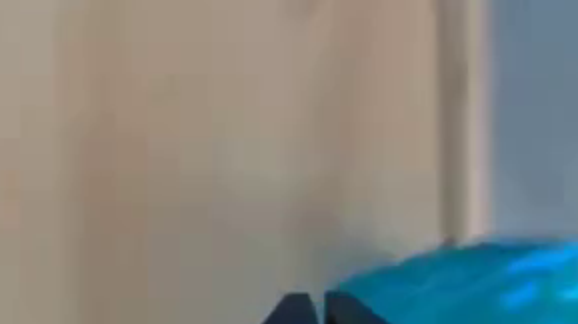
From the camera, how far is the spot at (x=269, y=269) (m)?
0.251 metres
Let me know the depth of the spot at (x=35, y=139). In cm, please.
22.6 centimetres
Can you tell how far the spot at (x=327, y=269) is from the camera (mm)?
258 millimetres
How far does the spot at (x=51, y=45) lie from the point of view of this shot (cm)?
22.8 centimetres
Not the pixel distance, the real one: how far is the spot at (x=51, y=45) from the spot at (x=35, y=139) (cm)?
3.4 centimetres
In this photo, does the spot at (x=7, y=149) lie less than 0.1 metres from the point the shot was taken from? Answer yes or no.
no
